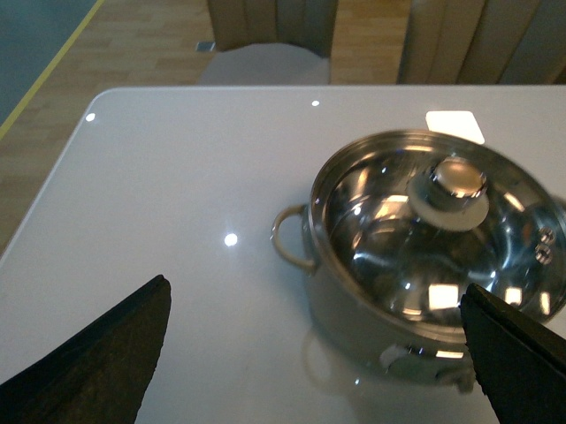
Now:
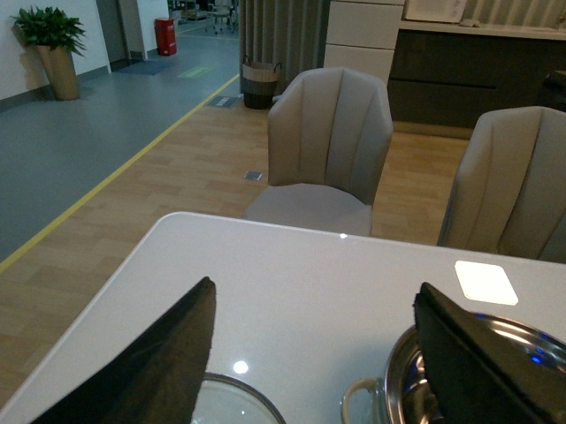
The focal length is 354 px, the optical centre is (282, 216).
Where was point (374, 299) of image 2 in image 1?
[320, 145]
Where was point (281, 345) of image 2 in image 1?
[232, 200]
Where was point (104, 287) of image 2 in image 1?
[50, 175]
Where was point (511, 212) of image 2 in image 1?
[470, 43]
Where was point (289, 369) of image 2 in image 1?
[240, 219]
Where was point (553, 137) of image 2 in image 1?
out of view
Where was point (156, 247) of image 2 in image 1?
[95, 129]
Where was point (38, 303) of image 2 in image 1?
[13, 213]
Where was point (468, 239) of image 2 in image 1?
[426, 80]
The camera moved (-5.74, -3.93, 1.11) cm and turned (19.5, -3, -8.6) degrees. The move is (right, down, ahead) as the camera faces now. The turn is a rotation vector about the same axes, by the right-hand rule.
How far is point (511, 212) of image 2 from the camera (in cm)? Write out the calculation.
Match in image 1: (470, 43)
Lens distortion: small
Without the rotation = (470, 43) rotated by (-19.5, 3, 8.6) degrees = (491, 201)
Parallax in x = 491 - 511 = -20 px
Pixels from centre = 491 - 282 = 209 px
Depth = (focal length × move right - pixels from centre × move ahead) / parallax = (354 × (-5.74) - 209 × 1.11) / (-20) = (-2031.96 - 231.99) / (-20) = -2263.95 / (-20) = 113.2 cm
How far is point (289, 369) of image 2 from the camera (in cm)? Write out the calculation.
Match in image 1: (240, 219)
Lens distortion: small
Without the rotation = (240, 219) rotated by (-19.5, 3, 8.6) degrees = (247, 338)
Parallax in x = 247 - 289 = -42 px
Pixels from centre = 247 - 282 = -35 px
Depth = (focal length × move right - pixels from centre × move ahead) / parallax = (354 × (-5.74) - (-35) × 1.11) / (-42) = (-2031.96 - (-38.85)) / (-42) = -1993.11 / (-42) = 47.5 cm
